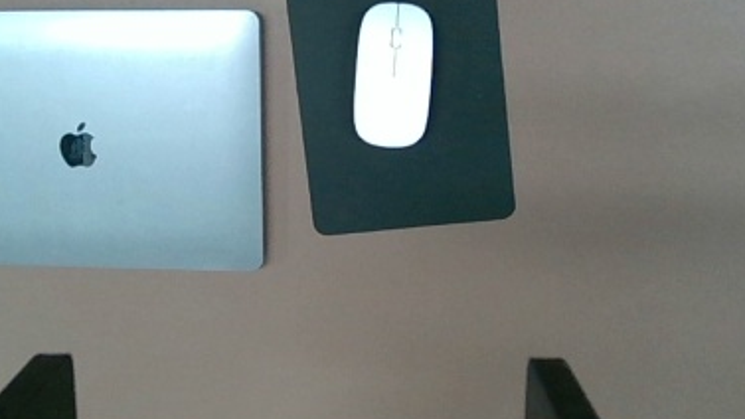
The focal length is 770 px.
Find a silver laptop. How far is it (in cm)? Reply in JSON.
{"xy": [72, 137], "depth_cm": 61.7}
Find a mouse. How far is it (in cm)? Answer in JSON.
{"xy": [396, 30], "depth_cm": 58.9}
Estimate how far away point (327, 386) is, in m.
0.641
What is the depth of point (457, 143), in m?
0.613
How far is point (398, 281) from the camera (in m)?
0.628
